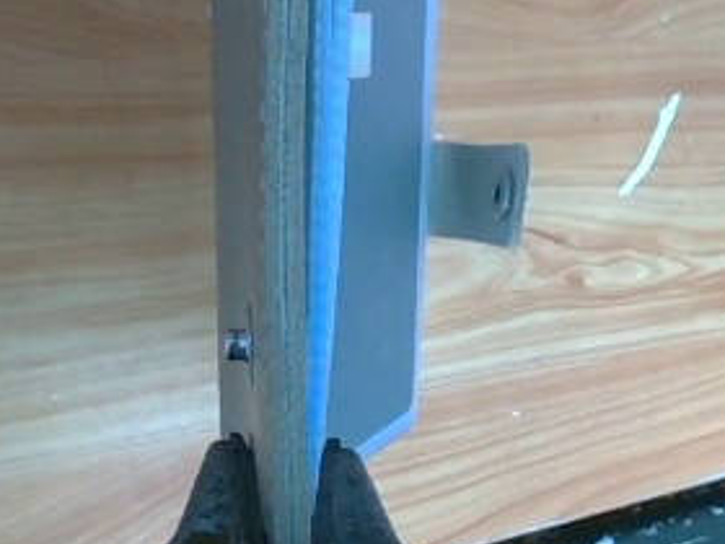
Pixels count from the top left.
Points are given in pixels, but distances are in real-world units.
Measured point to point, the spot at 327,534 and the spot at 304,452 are 1cm apart.
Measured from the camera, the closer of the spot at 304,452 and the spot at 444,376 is the spot at 304,452.
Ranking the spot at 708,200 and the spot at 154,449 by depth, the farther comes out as the spot at 708,200.
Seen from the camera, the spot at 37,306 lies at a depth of 25cm.
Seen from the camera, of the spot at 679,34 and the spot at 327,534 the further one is the spot at 679,34.
